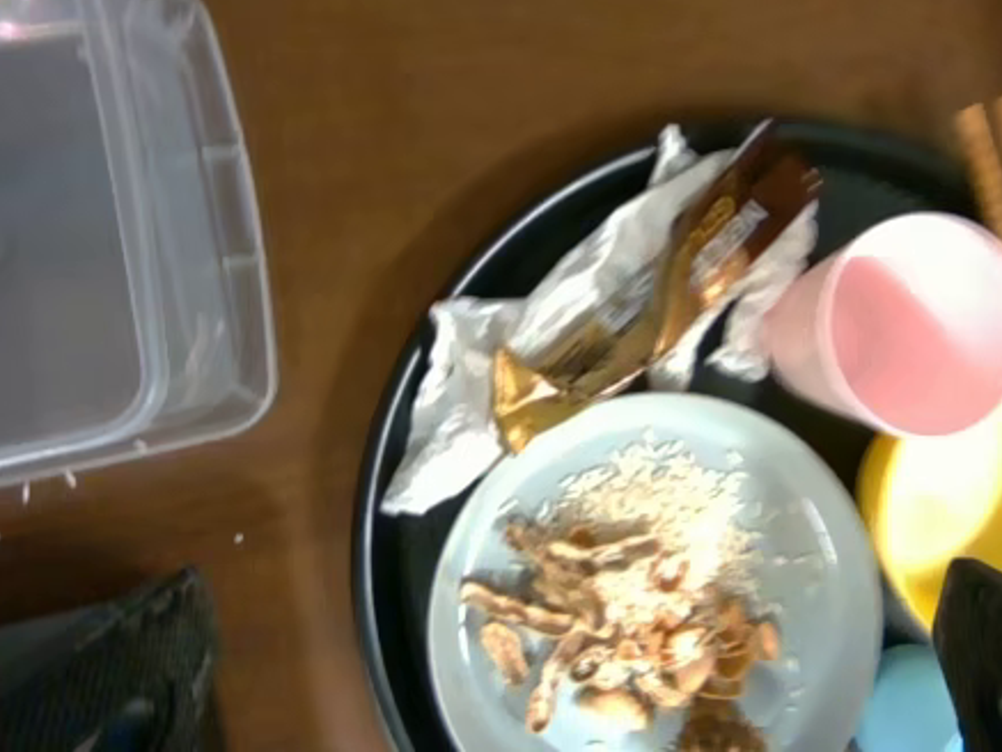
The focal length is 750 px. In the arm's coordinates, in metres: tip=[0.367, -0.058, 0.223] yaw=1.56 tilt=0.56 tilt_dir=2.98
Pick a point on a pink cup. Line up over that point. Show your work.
Pink cup: pixel (904, 326)
Spot straight below the gripper: (529, 473)
Offset right in the image ≈ 0.147 m
Offset up in the image ≈ 0.062 m
Image right, in the arm's axes = (cos(yaw), sin(yaw)) = (cos(1.56), sin(1.56)) = (0.011, 1.000)
Image up, in the arm's axes = (-sin(yaw), cos(yaw)) = (-1.000, 0.011)
Move = offset right * image right + offset up * image up = 0.147 * (0.011, 1.000) + 0.062 * (-1.000, 0.011) = (-0.060, 0.148) m
Goal = tip + move = (0.367, -0.058) + (-0.060, 0.148) = (0.307, 0.090) m
Length of the move = sqrt((-0.060)^2 + 0.148^2) = 0.160 m
Already lined up (within 0.02 m)? 0.160 >= 0.02, so no
